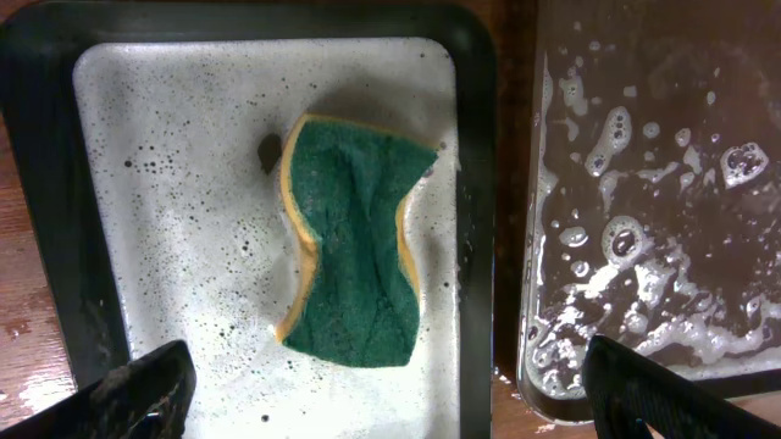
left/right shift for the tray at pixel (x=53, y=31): Left by 5.2 inches
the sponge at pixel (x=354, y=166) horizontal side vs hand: Left
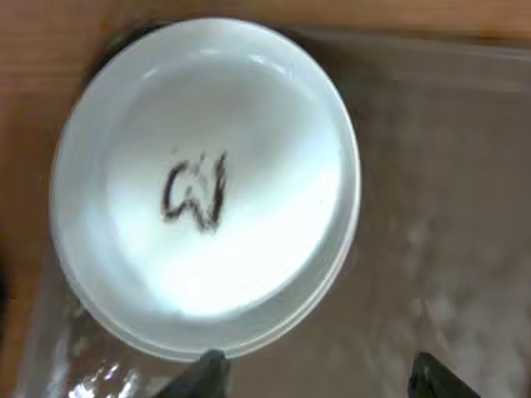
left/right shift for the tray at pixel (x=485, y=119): Right by 3.5 inches
